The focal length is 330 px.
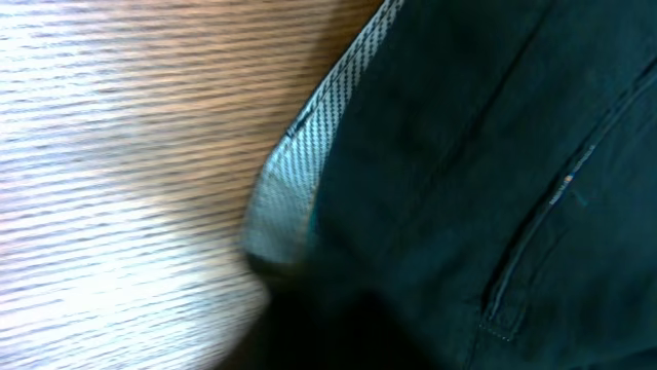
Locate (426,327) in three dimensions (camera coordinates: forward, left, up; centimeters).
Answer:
(13.4, -3.9, -5.7)

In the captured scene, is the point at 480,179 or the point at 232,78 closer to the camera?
the point at 232,78

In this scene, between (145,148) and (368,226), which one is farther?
(368,226)

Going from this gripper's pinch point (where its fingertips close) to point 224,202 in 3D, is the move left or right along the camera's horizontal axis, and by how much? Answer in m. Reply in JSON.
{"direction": "left", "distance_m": 0.031}

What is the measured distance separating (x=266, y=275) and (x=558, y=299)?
0.140m

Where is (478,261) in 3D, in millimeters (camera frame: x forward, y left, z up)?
(132, -59, -30)

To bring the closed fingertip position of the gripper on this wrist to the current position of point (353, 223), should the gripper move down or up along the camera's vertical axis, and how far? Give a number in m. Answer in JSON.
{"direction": "up", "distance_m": 0.022}

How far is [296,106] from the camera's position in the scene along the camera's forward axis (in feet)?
0.314

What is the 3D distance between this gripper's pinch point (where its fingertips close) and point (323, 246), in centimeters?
2.0

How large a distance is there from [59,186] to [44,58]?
31 millimetres

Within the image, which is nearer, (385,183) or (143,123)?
(143,123)

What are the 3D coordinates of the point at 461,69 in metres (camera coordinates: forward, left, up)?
(0.101, -0.040, 0.035)

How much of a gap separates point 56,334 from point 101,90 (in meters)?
0.075

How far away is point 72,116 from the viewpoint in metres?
0.081

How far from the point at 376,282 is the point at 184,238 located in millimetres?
66

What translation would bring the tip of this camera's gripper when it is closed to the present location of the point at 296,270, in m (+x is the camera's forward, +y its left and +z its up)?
(0.014, 0.010, 0.006)

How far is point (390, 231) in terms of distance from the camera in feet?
0.371

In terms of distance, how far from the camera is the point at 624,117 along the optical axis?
0.426 feet

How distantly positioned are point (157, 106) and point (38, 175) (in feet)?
0.113

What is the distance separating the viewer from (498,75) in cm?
10.5

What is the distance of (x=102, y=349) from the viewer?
0.345 feet

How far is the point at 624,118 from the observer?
13.0cm

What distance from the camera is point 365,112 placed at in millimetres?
98

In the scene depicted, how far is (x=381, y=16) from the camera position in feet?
0.305
